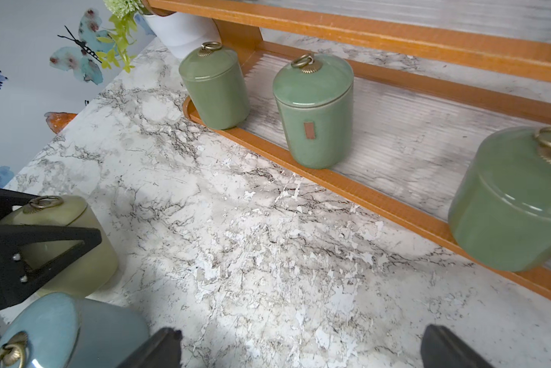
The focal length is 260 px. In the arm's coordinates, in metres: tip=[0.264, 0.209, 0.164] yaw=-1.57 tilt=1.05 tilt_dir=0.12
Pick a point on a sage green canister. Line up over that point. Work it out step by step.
Sage green canister: at (540, 187)
Where the gripper would land: (340, 364)
Error right in the image ≈ 0.134 m
Error up in the image ≈ 0.081 m
Image right, in the arm's axes = (cos(yaw), sin(yaw)) = (cos(-1.57), sin(-1.57)) = (0.001, -1.000)
Image up, in the arm's axes = (-sin(yaw), cos(yaw)) = (1.000, 0.001)
Move = error right × image right + error up × image up = 0.134 × (0.001, -1.000) + 0.081 × (1.000, 0.001) = (0.081, -0.134) m
Target = tip + move = (0.264, 0.209) + (0.081, -0.134) = (0.345, 0.075) m
Distance to move = √(0.081² + (-0.134)²) = 0.157 m
Lined up before moving (within 0.02 m)? 0.157 ≥ 0.02, so no
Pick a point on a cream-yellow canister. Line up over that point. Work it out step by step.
Cream-yellow canister: at (67, 210)
Where the gripper would land: (340, 364)
Error right in the image ≈ -0.256 m
Error up in the image ≈ 0.121 m
Image right, in the arm's axes = (cos(yaw), sin(yaw)) = (cos(-1.57), sin(-1.57)) = (0.001, -1.000)
Image up, in the arm's axes = (-sin(yaw), cos(yaw)) = (1.000, 0.001)
Move = error right × image right + error up × image up = -0.256 × (0.001, -1.000) + 0.121 × (1.000, 0.001) = (0.121, 0.256) m
Target = tip + move = (0.264, 0.209) + (0.121, 0.256) = (0.385, 0.465) m
Distance to move = √(0.121² + 0.256²) = 0.283 m
Lined up before moving (within 0.02 m)? 0.283 ≥ 0.02, so no
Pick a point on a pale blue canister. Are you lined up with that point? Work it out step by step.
Pale blue canister: at (69, 338)
Where the gripper would land: (340, 364)
Error right in the image ≈ -0.203 m
Error up in the image ≈ 0.013 m
Image right, in the arm's axes = (cos(yaw), sin(yaw)) = (cos(-1.57), sin(-1.57)) = (0.001, -1.000)
Image up, in the arm's axes = (-sin(yaw), cos(yaw)) = (1.000, 0.001)
Move = error right × image right + error up × image up = -0.203 × (0.001, -1.000) + 0.013 × (1.000, 0.001) = (0.013, 0.203) m
Target = tip + move = (0.264, 0.209) + (0.013, 0.203) = (0.277, 0.412) m
Distance to move = √(0.013² + 0.203²) = 0.203 m
Lined up (within 0.02 m)? 0.203 ≥ 0.02, so no
